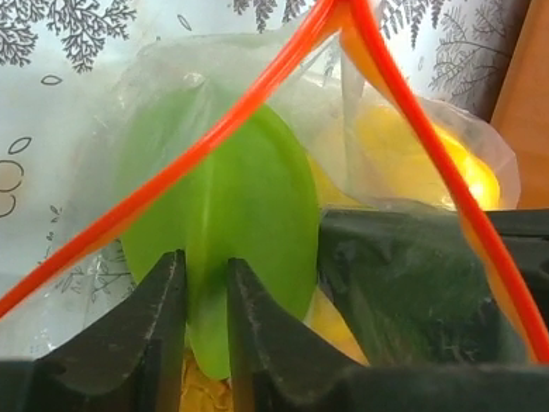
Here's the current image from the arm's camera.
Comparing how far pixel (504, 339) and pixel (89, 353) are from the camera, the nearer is pixel (89, 353).
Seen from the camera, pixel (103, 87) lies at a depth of 15.4 centimeters.
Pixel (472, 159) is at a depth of 19.6 centimeters.
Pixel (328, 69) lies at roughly 21.2 centimeters from the camera.
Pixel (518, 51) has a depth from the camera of 31.6 centimeters.
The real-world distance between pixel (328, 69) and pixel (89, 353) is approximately 15.9 centimeters.
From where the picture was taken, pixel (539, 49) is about 30.7 centimeters away.
